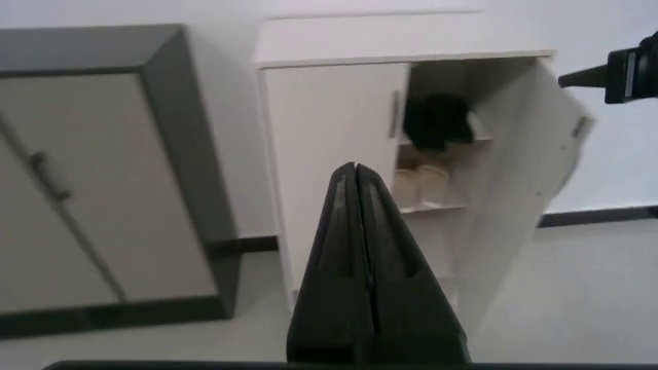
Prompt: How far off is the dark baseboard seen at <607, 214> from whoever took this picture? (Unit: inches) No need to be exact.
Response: 53 in

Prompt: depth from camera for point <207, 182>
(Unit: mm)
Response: 843 mm

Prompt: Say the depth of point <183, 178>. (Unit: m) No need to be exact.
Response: 0.69 m

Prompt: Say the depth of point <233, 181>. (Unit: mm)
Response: 1030 mm

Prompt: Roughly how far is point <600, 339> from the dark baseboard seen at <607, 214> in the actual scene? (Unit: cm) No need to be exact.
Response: 56 cm

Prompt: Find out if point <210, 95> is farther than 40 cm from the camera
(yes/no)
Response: yes

